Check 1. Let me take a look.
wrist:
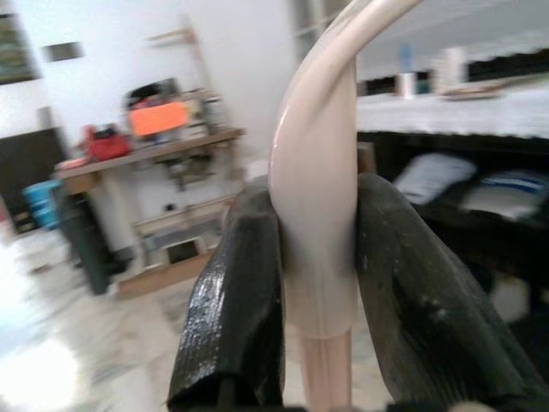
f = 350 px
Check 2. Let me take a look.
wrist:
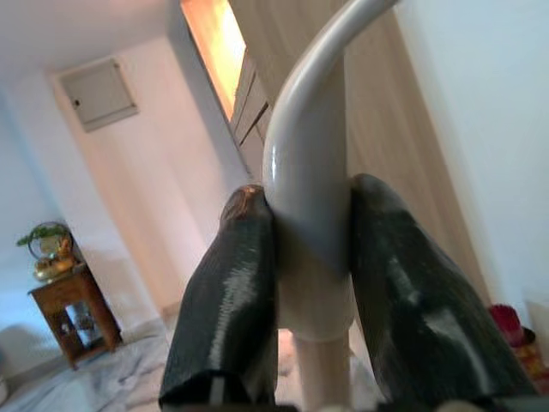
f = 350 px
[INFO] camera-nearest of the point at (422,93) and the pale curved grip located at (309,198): pale curved grip located at (309,198)
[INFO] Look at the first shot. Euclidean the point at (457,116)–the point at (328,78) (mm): 1061
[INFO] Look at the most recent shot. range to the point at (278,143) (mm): 75
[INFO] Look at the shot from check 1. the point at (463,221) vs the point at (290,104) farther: point at (463,221)
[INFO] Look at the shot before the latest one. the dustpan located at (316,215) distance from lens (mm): 79
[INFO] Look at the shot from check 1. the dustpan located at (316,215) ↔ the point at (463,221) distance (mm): 1041
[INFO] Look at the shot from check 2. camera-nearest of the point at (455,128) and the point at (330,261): point at (330,261)
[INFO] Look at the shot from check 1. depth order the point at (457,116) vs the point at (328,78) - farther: point at (457,116)
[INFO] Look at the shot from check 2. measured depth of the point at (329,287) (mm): 89
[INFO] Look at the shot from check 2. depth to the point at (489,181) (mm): 870
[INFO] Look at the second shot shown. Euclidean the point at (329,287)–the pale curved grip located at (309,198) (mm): 26
